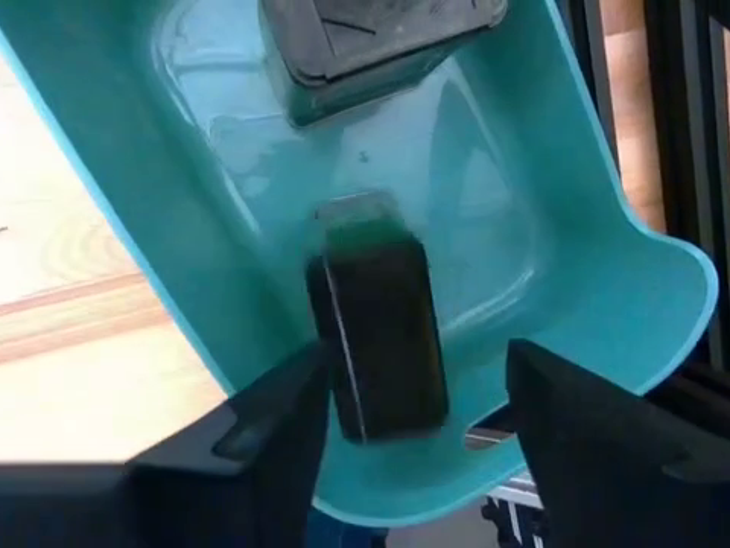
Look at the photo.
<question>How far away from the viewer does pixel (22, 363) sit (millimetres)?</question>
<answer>206 mm.</answer>
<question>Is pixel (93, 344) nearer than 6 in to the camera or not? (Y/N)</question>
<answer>N.</answer>
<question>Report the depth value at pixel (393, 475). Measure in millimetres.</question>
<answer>162 mm.</answer>
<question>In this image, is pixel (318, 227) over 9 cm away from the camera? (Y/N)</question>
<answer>Y.</answer>
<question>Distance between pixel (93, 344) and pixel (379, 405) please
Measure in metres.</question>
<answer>0.128 m.</answer>
